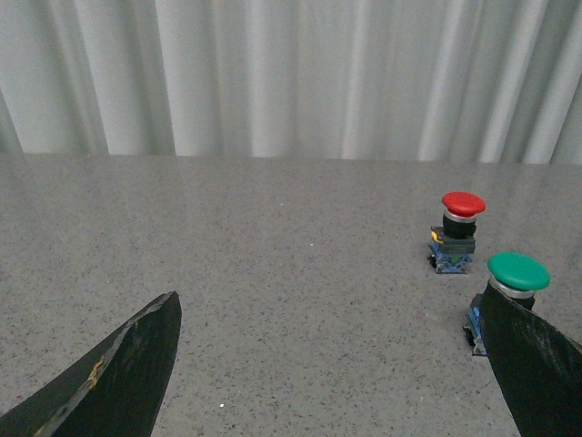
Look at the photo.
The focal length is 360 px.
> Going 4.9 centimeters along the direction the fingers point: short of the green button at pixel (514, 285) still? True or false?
true
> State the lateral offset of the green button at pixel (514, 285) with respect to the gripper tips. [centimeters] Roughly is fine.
right 14 centimeters
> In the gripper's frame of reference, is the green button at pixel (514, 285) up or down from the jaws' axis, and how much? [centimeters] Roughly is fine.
down 9 centimeters
